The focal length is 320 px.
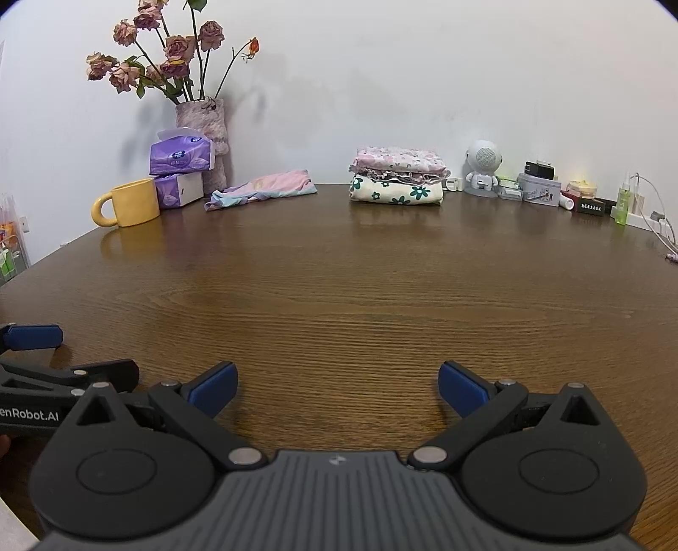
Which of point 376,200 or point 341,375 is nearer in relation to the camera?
point 341,375

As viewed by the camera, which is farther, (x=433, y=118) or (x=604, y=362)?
(x=433, y=118)

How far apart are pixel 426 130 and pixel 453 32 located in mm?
283

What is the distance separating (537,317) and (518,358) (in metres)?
0.062

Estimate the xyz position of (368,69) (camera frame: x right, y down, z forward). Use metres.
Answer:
(0.070, -0.522, 0.628)

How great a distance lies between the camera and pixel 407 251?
34.0 centimetres

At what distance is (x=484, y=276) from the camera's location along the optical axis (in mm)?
285

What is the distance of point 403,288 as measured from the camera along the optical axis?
0.877 ft

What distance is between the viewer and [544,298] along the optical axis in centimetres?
24.4

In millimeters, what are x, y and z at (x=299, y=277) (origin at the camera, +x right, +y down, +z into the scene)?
(-36, -9, 289)

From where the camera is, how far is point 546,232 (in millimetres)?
426

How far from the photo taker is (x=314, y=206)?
531 millimetres

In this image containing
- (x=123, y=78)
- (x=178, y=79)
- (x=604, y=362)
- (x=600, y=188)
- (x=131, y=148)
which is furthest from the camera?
(x=131, y=148)

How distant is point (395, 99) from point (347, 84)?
0.123 meters

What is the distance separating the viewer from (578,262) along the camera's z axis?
0.321m

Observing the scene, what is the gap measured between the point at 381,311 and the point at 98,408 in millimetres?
197

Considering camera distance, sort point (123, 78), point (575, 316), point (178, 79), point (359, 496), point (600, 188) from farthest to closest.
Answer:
point (600, 188) → point (178, 79) → point (123, 78) → point (575, 316) → point (359, 496)

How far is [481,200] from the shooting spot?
1.985 feet

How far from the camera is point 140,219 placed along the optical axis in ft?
1.671

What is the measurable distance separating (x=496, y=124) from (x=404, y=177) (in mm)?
360

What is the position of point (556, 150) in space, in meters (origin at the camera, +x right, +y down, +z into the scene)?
(0.573, -0.360, 0.632)

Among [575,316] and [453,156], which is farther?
[453,156]

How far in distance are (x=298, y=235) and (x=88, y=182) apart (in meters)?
1.040
